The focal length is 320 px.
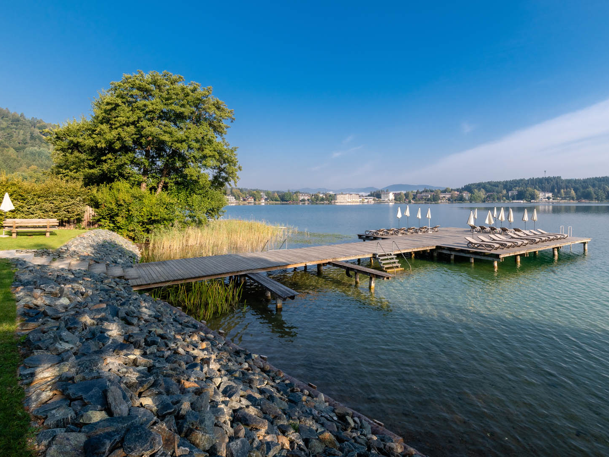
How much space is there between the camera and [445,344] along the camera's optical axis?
7911 millimetres

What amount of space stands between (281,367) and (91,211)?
19306 mm

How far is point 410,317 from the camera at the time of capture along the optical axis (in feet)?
32.5

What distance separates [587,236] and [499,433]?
3299 centimetres

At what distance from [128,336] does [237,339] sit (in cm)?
366

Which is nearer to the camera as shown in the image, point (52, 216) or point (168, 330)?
point (168, 330)

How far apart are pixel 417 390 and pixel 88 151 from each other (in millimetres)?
23755

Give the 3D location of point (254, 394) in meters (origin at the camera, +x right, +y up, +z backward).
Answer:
(-0.66, -2.30, -4.56)

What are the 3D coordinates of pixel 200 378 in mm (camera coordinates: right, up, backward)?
(-1376, -2020, -4500)

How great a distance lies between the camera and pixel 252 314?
10.7 m

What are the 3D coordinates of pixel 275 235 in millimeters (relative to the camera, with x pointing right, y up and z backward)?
(-2038, -588, -24939)

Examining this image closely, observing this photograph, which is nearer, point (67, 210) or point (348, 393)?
point (348, 393)

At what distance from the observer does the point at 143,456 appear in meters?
2.63

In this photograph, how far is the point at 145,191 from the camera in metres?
20.8

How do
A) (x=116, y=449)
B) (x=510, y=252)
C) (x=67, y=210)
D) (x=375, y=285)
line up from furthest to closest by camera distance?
1. (x=67, y=210)
2. (x=510, y=252)
3. (x=375, y=285)
4. (x=116, y=449)

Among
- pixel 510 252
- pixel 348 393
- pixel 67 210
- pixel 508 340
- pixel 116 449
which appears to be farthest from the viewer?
pixel 67 210

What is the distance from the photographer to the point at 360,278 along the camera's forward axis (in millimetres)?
15256

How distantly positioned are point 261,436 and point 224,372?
5.95 ft

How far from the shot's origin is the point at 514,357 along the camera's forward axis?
7.13m

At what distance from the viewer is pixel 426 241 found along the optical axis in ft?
67.2

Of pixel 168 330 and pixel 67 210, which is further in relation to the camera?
pixel 67 210

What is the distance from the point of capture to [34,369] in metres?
3.80

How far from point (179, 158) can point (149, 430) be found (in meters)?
21.9
